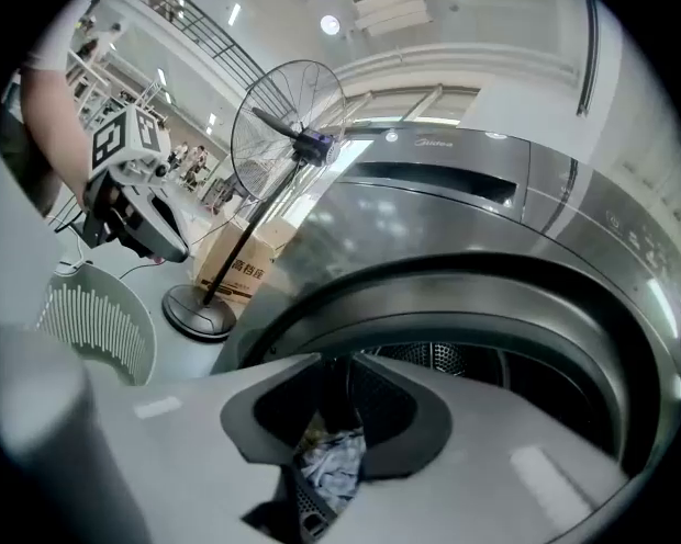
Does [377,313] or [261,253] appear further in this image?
[261,253]

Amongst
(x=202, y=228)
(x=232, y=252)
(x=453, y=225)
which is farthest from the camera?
(x=202, y=228)

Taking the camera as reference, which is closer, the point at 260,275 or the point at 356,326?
the point at 356,326

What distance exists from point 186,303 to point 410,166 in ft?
3.203

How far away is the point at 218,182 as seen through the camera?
304.0cm

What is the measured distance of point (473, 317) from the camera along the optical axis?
0.282ft

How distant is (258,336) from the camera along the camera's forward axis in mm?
171

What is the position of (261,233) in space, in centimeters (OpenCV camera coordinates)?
(-64.4, -32.3, 127.4)

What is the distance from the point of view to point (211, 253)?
2.656 ft

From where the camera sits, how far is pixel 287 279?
0.594 feet

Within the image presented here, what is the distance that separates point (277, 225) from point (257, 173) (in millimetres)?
2082

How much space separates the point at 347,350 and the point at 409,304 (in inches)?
2.30

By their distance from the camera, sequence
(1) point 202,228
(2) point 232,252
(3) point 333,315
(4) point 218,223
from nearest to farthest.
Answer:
(3) point 333,315 < (2) point 232,252 < (4) point 218,223 < (1) point 202,228

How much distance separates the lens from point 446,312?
96 millimetres

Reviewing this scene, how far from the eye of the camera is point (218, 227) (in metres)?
0.876

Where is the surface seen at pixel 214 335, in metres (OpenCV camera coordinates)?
(-0.586, 0.294, 0.637)

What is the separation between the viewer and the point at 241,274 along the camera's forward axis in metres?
0.993

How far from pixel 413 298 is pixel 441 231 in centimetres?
5.1

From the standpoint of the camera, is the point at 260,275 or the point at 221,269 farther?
the point at 260,275

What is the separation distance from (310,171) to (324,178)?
437mm

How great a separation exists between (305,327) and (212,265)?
1011 millimetres

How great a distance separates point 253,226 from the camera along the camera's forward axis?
71.2 centimetres

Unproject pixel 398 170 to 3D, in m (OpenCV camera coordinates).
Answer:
(0.061, -0.107, 0.156)
